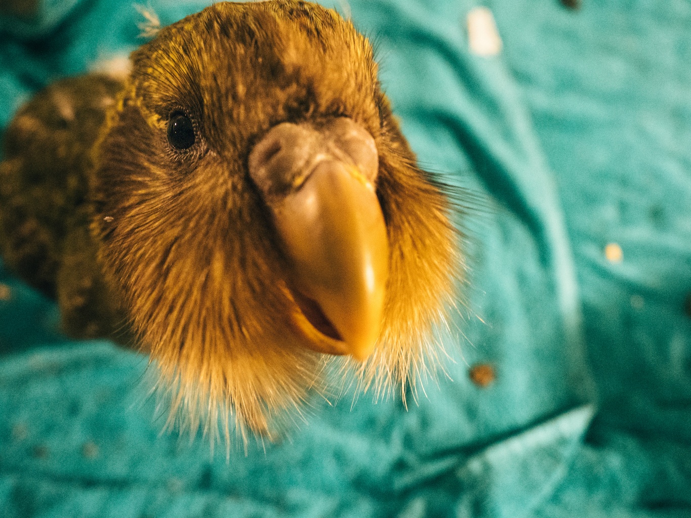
Q: What's the range from the camera to the small debris on fabric at (x=483, y=32)?
A: 18.6 cm
Q: From the camera's point of view, is the surface at (x=659, y=178) more than 41 cm away? Reply YES or NO.
A: NO
Q: I'd like to know the distance between the surface at (x=560, y=352) and the small debris on fabric at (x=483, y=32).
A: 11.0 cm
Q: In terms of distance from the camera, does the surface at (x=221, y=182) exceed the surface at (x=690, y=357)? Reply YES or NO.
A: NO
Q: Say the depth of the surface at (x=560, y=352).
A: 16.4 cm
Q: Give an estimate of the distance between the surface at (x=690, y=357) and the surface at (x=659, y=178).
A: 6.0 cm
